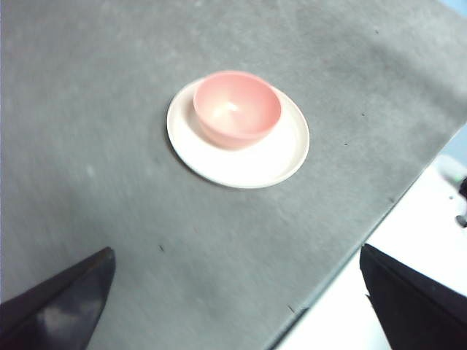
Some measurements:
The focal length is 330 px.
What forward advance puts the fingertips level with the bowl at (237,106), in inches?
15.6 inches or so.
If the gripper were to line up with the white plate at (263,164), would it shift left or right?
Looks like right.
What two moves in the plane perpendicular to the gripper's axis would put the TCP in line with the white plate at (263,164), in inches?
It's 1.3 inches to the right and 2.9 inches down.
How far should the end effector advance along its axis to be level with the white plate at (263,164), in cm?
32.8 centimetres along the approach axis.
